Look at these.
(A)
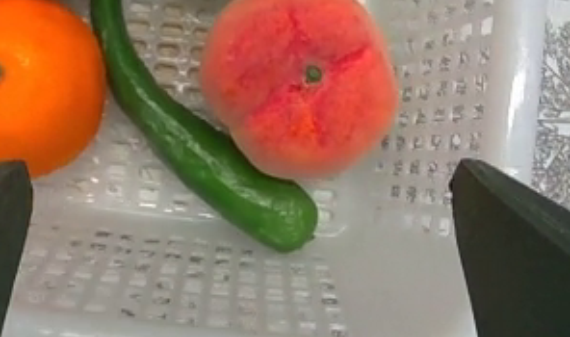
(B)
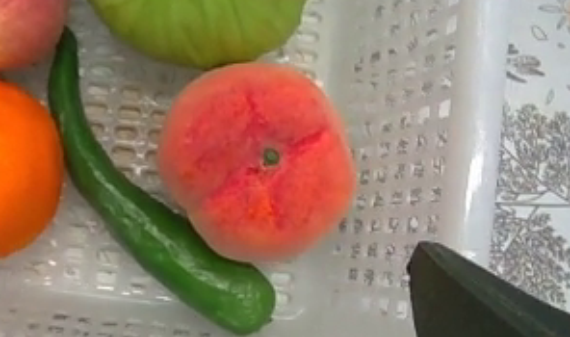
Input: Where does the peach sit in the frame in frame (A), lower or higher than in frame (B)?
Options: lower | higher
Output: higher
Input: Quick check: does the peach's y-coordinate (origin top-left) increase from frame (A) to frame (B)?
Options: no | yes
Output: yes
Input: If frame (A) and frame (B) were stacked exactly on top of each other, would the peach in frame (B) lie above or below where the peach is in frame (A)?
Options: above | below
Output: below
